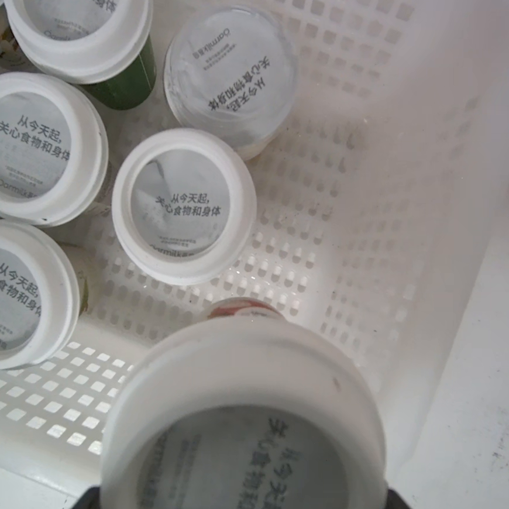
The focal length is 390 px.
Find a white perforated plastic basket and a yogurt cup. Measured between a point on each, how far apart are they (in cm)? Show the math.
White perforated plastic basket: at (414, 20), depth ~ 19.7 cm
Yogurt cup: at (184, 193), depth ~ 19.8 cm
Gap across the image ~ 14.1 cm
Depth gap = 19.8 - 19.7 = 0.1 cm
Straight-line distance = sqrt(gap across the image**2 + depth gap**2) = sqrt(14.1**2 + 0.1**2) = 14.1 cm
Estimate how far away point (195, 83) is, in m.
0.207
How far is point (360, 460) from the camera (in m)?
0.078
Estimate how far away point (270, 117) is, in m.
0.207
